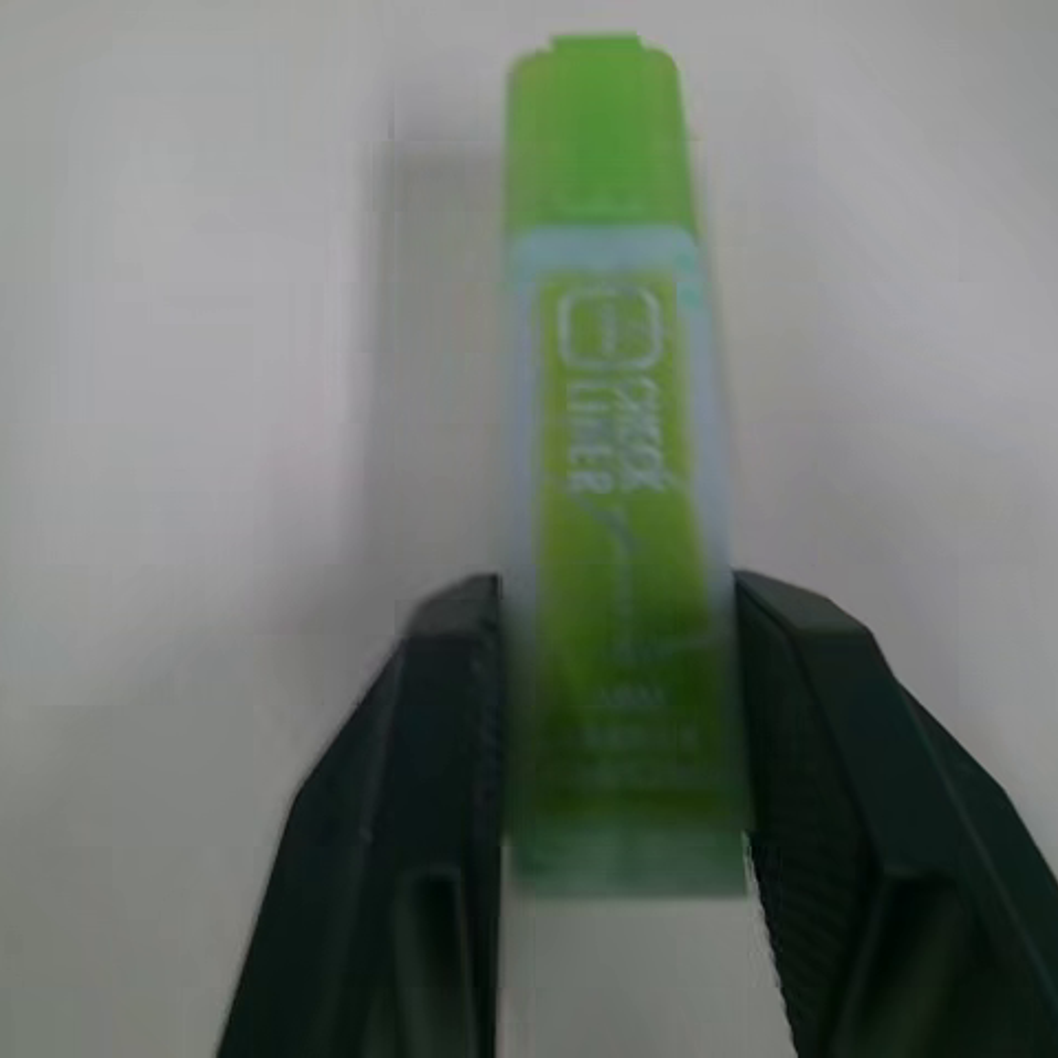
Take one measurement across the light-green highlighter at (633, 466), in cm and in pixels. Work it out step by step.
Physical size ~ 2.1 cm
Edge pixels: (511, 469), (723, 464)
Size in pixels = sqrt((723 - 511)**2 + (469 - 464)**2) = 212 px
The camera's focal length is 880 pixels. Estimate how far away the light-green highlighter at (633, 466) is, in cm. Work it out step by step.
Depth = focal length * physical size / size in pixels = 880 * 2.1 / 212 = 8.7 cm
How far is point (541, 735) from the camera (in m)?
0.081
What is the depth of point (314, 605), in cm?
11.1
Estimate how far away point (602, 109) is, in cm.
10.3
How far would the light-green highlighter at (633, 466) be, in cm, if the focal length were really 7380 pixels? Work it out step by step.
Depth = focal length * physical size / size in pixels = 7380 * 2.1 / 212 = 73.1 cm
